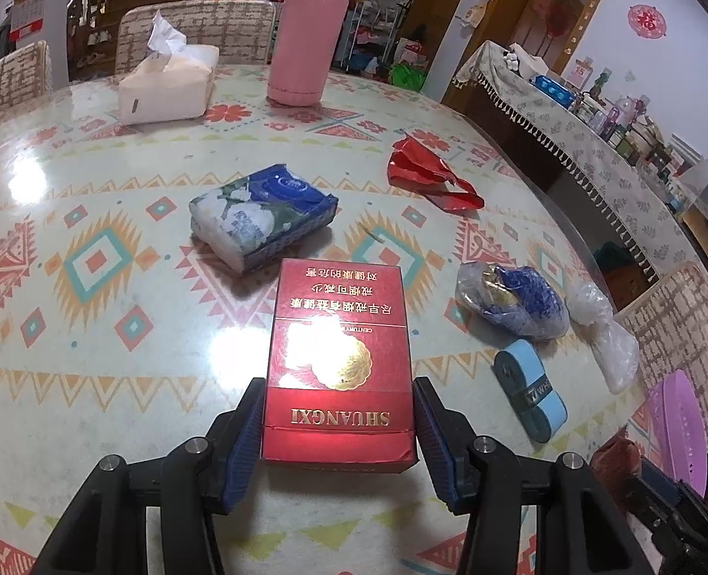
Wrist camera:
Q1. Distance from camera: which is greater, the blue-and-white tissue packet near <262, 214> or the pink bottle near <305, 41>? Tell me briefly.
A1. The pink bottle is more distant.

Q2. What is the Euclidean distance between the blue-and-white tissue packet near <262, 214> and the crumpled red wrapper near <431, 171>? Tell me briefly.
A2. Roughly 17.4 cm.

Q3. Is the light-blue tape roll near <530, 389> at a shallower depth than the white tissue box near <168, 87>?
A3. Yes.

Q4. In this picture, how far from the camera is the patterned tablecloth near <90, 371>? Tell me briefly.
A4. Depth: 10.4 cm.

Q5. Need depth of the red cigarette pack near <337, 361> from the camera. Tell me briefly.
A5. Depth: 11.4 cm.

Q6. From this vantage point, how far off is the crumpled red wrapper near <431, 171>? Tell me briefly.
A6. I'd say 26.2 cm.

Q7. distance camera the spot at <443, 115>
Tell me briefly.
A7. It's 47.0 cm away.

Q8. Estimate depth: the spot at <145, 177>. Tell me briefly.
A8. I'd estimate 18.8 cm.

